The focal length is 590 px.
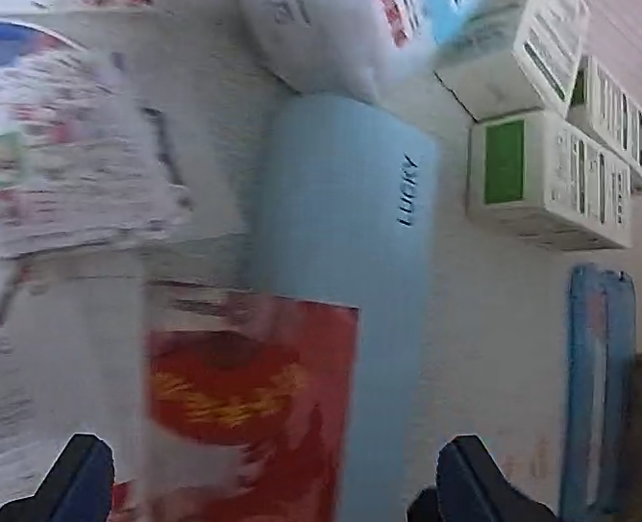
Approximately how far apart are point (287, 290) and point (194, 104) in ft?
0.243

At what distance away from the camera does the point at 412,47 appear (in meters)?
0.223

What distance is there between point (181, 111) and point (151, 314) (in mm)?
75

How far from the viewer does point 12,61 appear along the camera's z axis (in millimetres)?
155

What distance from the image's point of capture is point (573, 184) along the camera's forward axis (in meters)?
0.255

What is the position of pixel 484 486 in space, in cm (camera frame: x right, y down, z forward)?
(2.9, 3.8, 9.4)

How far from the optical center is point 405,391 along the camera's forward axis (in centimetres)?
20.2

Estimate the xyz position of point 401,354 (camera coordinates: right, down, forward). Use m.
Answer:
(0.028, 0.032, 0.203)

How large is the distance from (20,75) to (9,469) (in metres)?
0.112

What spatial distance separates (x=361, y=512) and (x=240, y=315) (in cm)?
8.3

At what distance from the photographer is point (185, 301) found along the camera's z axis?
162mm

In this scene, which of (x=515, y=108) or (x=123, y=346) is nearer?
(x=123, y=346)

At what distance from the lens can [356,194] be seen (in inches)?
7.82

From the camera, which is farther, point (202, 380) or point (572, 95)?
point (572, 95)

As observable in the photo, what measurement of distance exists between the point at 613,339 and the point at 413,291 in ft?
0.689

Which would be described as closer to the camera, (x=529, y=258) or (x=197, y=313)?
(x=197, y=313)

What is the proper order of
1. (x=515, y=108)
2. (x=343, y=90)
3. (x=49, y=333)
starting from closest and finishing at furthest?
(x=49, y=333), (x=343, y=90), (x=515, y=108)

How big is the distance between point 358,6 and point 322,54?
2.2 cm

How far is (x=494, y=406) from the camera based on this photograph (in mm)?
272

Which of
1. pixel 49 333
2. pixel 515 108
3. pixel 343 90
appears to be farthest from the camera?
pixel 515 108

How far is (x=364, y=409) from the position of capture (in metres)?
0.192

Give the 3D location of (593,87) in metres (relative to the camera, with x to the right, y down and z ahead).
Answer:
(0.144, -0.093, 0.281)

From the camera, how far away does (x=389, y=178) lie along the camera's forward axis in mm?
208
